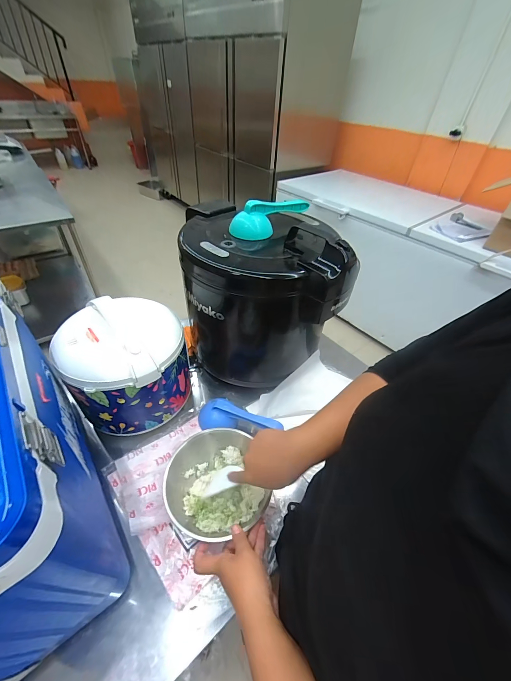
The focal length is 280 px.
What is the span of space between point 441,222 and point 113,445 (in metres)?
2.059

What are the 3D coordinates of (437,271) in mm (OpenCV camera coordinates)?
(1079, -409, 1655)

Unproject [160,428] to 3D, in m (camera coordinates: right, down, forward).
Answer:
(-0.220, 0.204, 0.650)

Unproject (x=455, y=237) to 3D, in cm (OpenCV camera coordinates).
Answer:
(113.5, -58.8, 158.9)

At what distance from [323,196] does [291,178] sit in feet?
1.145

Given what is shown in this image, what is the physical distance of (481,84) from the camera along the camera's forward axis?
6.159ft

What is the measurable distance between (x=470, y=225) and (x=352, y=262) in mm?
1634

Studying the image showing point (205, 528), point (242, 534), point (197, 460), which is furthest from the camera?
point (197, 460)

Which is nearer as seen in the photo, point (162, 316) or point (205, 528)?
point (205, 528)

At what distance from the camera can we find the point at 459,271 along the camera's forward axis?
1571 mm

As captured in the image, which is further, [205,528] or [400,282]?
[400,282]

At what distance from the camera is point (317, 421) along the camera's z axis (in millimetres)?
421

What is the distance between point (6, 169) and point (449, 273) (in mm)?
2995

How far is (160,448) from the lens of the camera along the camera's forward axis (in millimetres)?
617

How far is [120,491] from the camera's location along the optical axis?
552mm

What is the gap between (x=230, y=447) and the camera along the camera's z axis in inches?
22.83

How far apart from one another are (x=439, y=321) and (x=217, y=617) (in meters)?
1.966

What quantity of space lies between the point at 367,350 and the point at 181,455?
174.0cm

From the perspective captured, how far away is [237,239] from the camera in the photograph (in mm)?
607

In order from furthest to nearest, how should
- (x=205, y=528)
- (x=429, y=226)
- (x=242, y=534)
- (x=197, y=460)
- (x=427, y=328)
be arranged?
(x=427, y=328), (x=429, y=226), (x=197, y=460), (x=205, y=528), (x=242, y=534)

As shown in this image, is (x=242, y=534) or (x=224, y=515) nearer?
(x=242, y=534)

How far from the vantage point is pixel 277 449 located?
0.413 m

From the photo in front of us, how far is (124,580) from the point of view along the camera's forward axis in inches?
17.95
